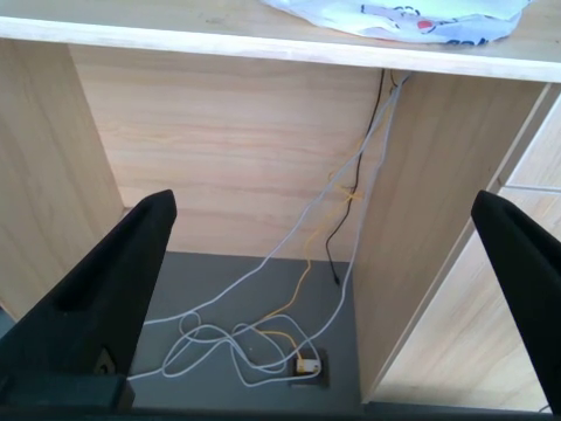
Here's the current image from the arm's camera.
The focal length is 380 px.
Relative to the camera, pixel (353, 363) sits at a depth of 113.9 cm.
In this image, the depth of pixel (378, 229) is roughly 99.1 cm.
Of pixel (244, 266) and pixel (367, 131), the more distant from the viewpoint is pixel (244, 266).
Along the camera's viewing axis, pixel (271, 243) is 129.1 cm out.
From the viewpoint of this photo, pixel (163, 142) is 99.9 cm away.
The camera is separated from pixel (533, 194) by 44.4 cm.
